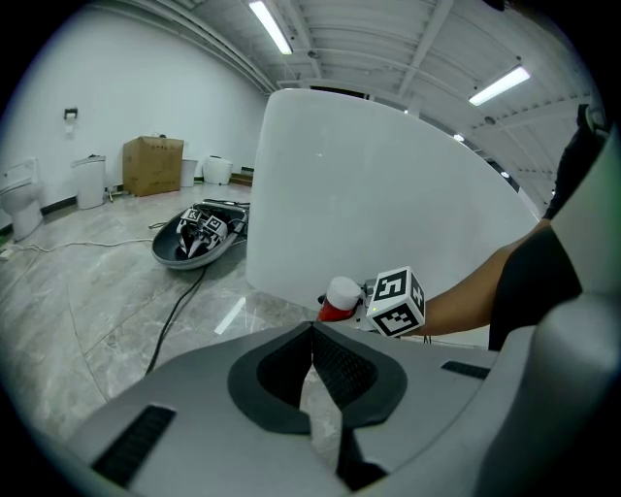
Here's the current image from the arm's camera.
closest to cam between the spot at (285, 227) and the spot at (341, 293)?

the spot at (341, 293)

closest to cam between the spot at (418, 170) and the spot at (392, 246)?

the spot at (418, 170)

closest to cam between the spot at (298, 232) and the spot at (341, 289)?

the spot at (341, 289)

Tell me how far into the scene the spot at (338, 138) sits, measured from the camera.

approx. 26.0 cm

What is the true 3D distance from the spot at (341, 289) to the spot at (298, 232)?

approx. 18.4 cm

